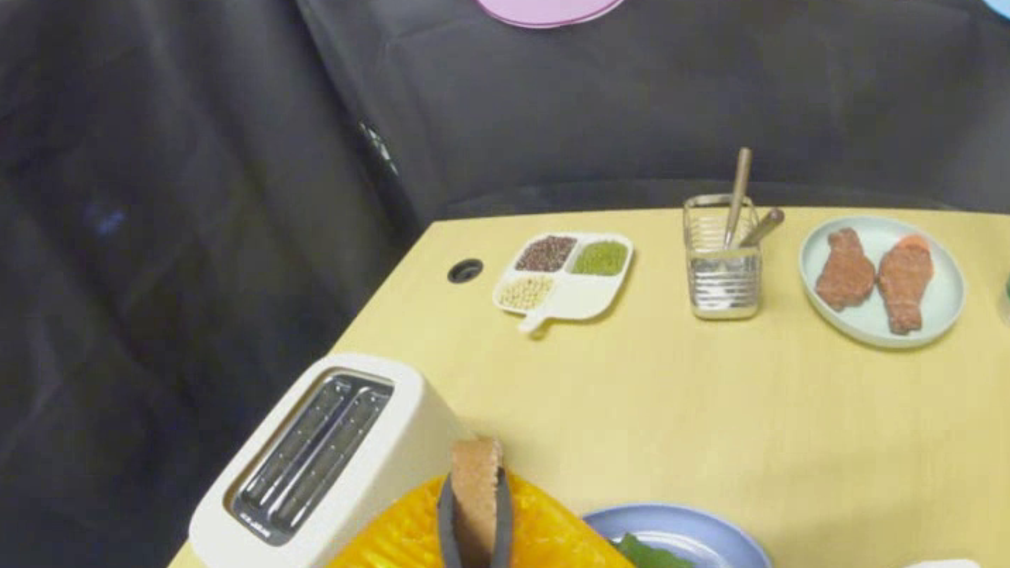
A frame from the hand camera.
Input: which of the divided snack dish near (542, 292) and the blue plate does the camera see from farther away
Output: The divided snack dish.
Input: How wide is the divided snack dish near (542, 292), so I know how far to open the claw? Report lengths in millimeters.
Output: 179 mm.
